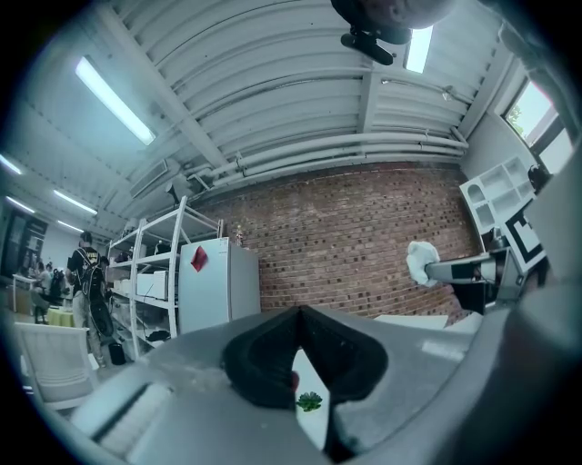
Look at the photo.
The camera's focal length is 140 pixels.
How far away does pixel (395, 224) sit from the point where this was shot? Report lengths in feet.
4.0 feet
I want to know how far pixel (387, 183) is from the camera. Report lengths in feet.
4.5 feet
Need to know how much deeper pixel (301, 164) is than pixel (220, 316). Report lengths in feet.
2.4 feet
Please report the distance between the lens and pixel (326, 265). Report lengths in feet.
4.1 feet
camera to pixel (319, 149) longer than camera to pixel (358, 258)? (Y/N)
Y
